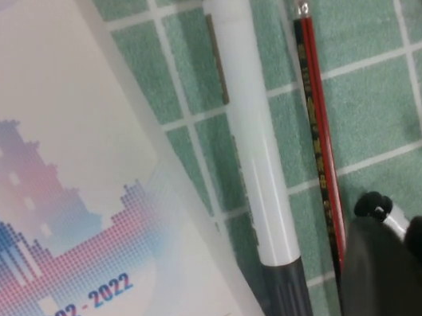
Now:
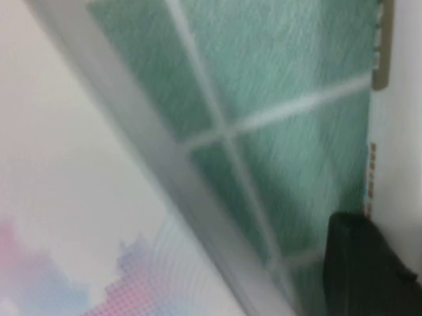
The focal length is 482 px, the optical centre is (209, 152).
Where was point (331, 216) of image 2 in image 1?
moved
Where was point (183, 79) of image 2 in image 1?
[167, 82]
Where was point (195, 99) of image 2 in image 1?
[173, 96]
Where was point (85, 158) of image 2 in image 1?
[110, 122]
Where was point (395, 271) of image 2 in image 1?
on the gripper
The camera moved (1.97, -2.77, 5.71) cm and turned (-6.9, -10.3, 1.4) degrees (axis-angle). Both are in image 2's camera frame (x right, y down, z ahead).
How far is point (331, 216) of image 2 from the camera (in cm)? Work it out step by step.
Same point in image 1: it moved, so can't triangulate
Depth by eye ~ 11.4 cm
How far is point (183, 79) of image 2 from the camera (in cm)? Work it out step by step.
Same point in image 1: (167, 82)
Lens distortion: small
Corrected for the turn = (167, 82) rotated by (6.9, 10.3, -1.4) degrees = (252, 21)
Shift in x = 252 - 183 = 69 px
Pixels from centre = 252 - 209 = 43 px
Depth = (focal length * move right - pixels from centre * move ahead) / shift = (482 * 1.97 - 43 * 5.71) / 69 = (949.54 - 245.53) / 69 = 704.01 / 69 = 10.2 cm
